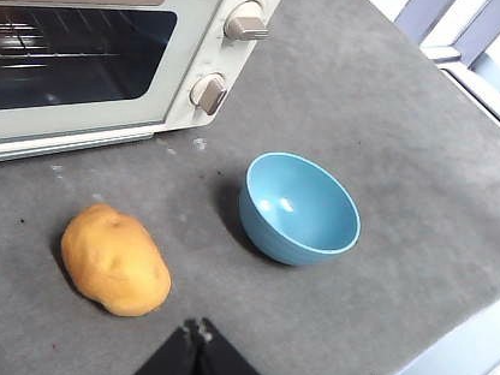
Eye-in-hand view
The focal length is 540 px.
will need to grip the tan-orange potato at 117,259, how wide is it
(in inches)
2.7 in
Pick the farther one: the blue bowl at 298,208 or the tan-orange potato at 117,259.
The blue bowl
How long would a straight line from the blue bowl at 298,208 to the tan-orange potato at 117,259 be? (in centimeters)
23.8 cm
